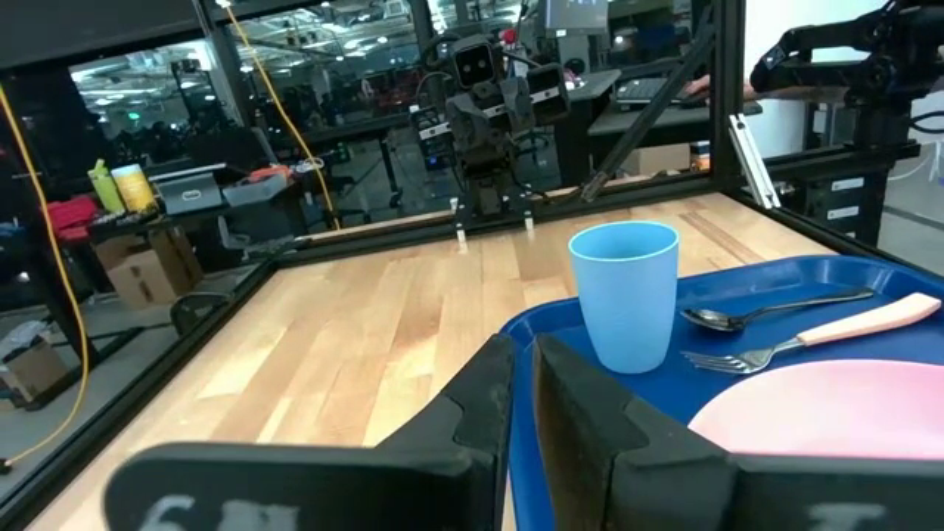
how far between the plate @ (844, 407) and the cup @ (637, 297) Close to 0.136 m.
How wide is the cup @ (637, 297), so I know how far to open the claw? Roughly 0.067 m.
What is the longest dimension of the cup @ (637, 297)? I'd put the cup @ (637, 297) at 0.116 m.
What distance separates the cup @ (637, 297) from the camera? Somewhere near 0.331 m.
